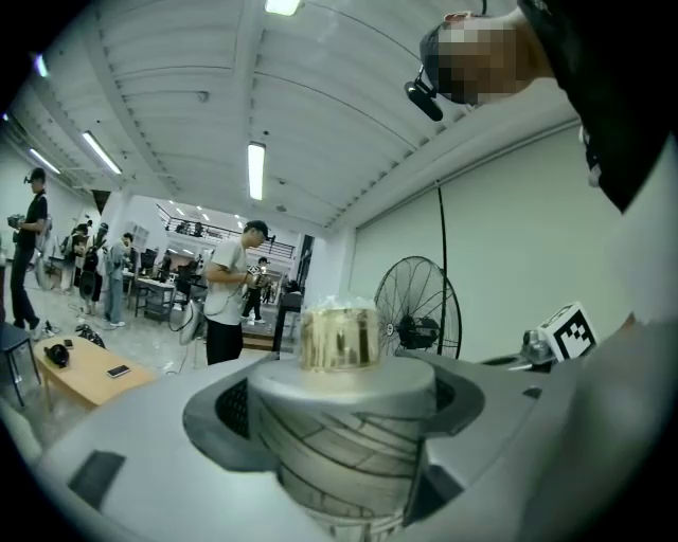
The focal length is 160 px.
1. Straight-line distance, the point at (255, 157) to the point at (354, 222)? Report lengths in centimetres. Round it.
Approximately 207 centimetres.
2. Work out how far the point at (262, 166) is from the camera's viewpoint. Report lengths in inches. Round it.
Approximately 68 inches.
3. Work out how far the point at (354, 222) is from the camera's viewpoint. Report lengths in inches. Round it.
Approximately 123 inches.
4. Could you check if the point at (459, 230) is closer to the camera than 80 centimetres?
No.
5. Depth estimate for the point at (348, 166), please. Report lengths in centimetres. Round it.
Approximately 208 centimetres.
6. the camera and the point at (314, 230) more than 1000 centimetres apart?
No.
